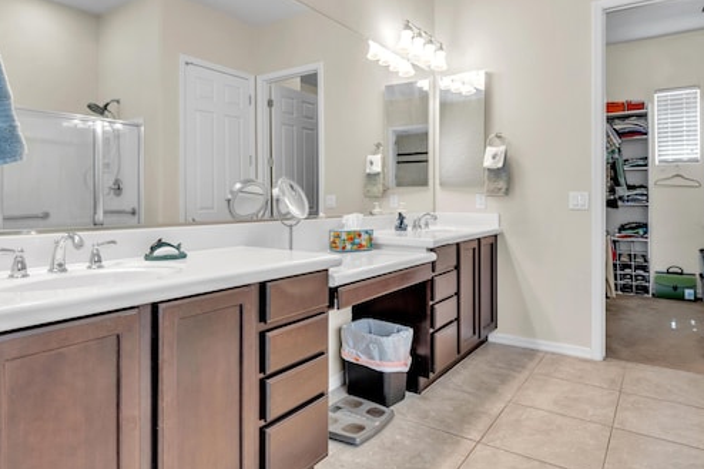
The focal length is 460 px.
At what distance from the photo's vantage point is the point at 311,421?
160cm

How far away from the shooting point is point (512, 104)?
10.5 ft

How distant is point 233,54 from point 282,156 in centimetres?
51

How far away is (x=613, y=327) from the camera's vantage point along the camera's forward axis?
3748 mm

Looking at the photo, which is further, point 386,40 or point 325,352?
point 386,40

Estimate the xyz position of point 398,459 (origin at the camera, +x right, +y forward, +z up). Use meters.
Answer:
(0.19, 1.88, -0.89)

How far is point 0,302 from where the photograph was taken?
3.04ft

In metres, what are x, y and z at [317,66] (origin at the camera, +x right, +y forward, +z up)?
(-0.18, 2.41, 0.90)

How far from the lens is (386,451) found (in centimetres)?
195

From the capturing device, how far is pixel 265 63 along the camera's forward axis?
212 cm

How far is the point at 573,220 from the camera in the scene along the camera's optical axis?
301cm

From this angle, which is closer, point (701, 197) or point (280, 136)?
point (280, 136)

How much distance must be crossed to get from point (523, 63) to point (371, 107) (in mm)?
1137

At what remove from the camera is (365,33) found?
2845mm

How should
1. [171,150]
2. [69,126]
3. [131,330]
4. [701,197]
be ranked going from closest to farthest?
[131,330]
[69,126]
[171,150]
[701,197]

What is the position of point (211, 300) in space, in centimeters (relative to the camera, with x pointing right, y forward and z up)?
(-37, 124, -17)

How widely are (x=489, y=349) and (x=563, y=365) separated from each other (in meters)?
0.48

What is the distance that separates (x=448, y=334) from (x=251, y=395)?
1.49m

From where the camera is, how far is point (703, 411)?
2257 millimetres

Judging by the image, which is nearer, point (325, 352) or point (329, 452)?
point (325, 352)

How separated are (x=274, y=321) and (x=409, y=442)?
97 centimetres

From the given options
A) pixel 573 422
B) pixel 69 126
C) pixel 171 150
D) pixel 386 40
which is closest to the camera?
pixel 69 126

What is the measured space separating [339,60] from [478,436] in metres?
2.05
